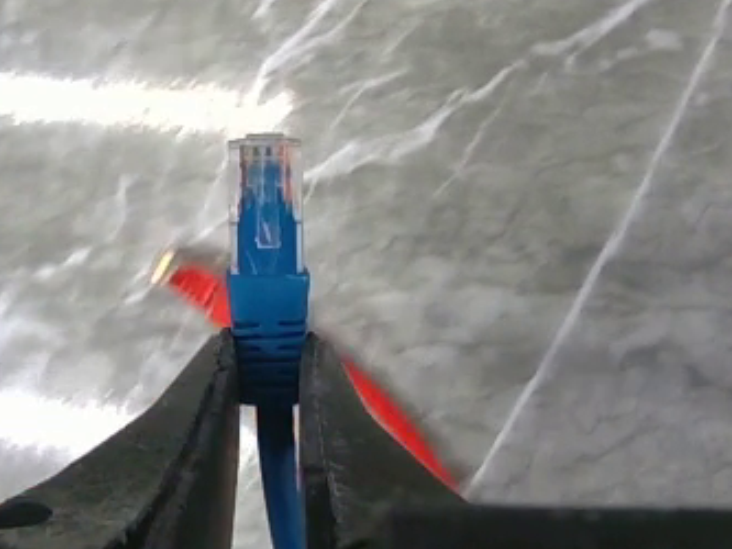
Query: Estimate how far from the lens the surface at <662, 16> is.
[A] 16.5 cm [B] 33.1 cm [C] 11.7 cm [D] 23.4 cm
Result: D
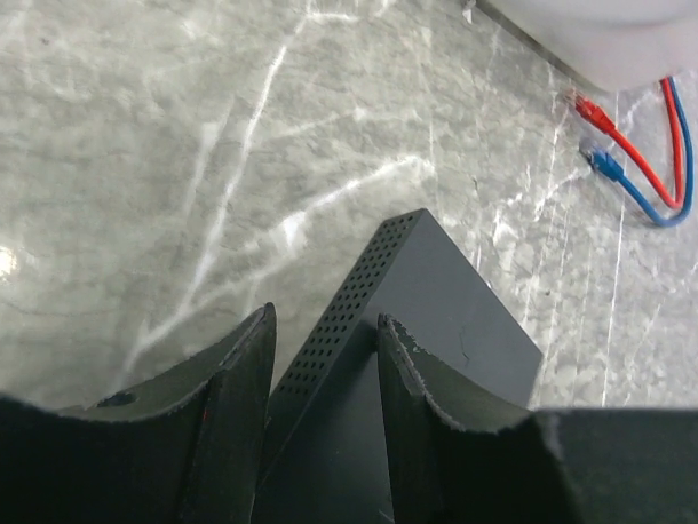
Query: Estimate how far from the lens the surface at <355, 285> is.
[A] 8.1 cm [B] 17.2 cm [C] 3.8 cm
Result: B
